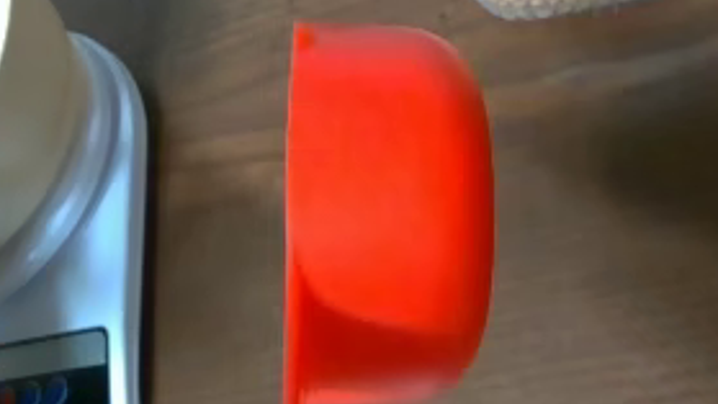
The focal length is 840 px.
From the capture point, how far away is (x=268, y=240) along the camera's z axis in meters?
0.335

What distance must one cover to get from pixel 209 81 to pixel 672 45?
193 millimetres

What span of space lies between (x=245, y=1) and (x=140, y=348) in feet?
0.546

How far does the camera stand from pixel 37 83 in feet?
0.996

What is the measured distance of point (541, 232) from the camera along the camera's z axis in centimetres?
29.3

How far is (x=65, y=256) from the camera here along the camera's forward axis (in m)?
0.343

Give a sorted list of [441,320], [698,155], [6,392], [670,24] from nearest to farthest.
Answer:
1. [441,320]
2. [698,155]
3. [670,24]
4. [6,392]

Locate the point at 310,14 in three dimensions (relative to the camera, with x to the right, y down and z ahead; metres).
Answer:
(-0.022, -0.082, 0.369)

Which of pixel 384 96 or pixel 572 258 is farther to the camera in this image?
pixel 572 258

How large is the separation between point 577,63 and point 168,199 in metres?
0.178

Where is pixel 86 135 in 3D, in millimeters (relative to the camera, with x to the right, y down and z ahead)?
(-114, -28, 342)

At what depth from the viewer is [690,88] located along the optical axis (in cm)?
29.1

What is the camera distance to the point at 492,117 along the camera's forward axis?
316 millimetres

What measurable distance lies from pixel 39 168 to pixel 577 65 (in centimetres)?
20.5

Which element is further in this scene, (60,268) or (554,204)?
(60,268)

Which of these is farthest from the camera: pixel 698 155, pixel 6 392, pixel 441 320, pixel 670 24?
pixel 6 392

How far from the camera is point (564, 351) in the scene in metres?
0.275

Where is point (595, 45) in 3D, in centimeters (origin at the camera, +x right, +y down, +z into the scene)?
(8.4, -5.6, 31.1)

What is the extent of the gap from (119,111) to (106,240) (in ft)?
0.200

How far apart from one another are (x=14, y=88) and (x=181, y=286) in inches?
4.14

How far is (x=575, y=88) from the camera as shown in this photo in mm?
308

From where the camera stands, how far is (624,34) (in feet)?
1.011

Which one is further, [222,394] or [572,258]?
[222,394]
